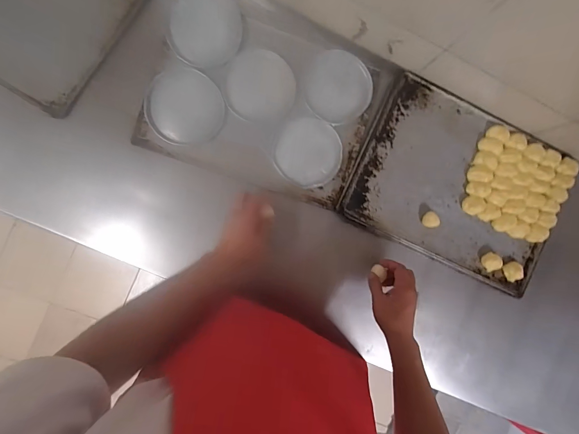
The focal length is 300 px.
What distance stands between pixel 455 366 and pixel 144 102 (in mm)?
881

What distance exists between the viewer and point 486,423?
1.539 m

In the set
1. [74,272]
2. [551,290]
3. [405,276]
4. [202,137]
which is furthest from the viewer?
[74,272]

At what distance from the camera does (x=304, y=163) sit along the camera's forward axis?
64.2 cm

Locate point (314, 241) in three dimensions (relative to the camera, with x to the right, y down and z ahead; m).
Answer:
(0.052, 0.052, 0.636)

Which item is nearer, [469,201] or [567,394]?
[469,201]

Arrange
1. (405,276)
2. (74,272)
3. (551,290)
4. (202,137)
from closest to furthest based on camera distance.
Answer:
1. (405,276)
2. (202,137)
3. (551,290)
4. (74,272)

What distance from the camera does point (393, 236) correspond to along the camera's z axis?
0.642 metres

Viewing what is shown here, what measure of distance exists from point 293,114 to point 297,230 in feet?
0.810

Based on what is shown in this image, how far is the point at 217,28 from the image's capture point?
0.616 m

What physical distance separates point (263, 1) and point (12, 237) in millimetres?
1489

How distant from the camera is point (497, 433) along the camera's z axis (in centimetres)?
160.0

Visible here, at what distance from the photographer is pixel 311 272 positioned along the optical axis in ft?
2.052

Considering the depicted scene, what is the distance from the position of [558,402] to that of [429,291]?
43.3cm

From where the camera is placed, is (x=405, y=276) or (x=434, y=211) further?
(x=434, y=211)

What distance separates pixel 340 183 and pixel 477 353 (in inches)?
19.71

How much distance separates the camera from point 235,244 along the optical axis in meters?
0.534

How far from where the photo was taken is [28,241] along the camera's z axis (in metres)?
1.347

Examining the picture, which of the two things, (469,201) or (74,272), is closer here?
(469,201)

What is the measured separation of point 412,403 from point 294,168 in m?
0.467

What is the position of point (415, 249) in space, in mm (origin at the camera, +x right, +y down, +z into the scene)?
(273, 71, 650)

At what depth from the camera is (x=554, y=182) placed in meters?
0.666

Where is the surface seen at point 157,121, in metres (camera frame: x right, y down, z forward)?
(-0.265, -0.192, 0.605)
